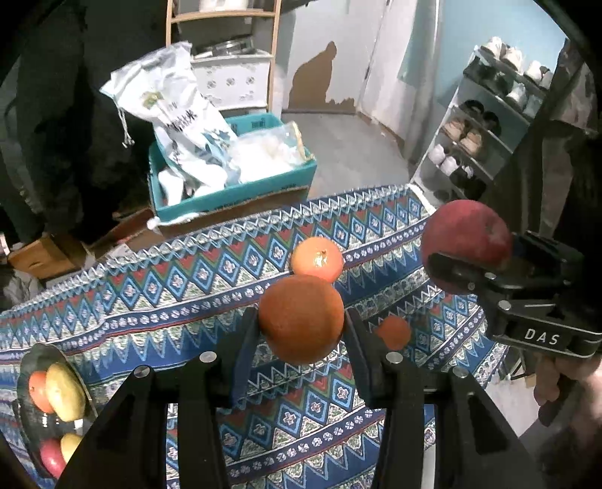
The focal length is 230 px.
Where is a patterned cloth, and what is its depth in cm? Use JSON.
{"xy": [160, 306], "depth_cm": 24.9}
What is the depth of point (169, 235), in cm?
41.0
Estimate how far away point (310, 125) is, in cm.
133.7
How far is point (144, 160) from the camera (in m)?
0.414
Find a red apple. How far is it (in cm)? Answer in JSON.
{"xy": [467, 230], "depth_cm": 12.4}
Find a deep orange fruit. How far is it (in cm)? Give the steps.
Pixel: (301, 311)
Edges: (259, 319), (343, 319)
Size in pixels = 343 − 259 = 84 px
True size ≈ 4.0 cm
Distance = focal length × true size ÷ size in pixels = 230 × 4.0 ÷ 84 = 11.0 cm
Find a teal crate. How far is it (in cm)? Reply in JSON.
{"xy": [300, 177], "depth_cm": 48.0}
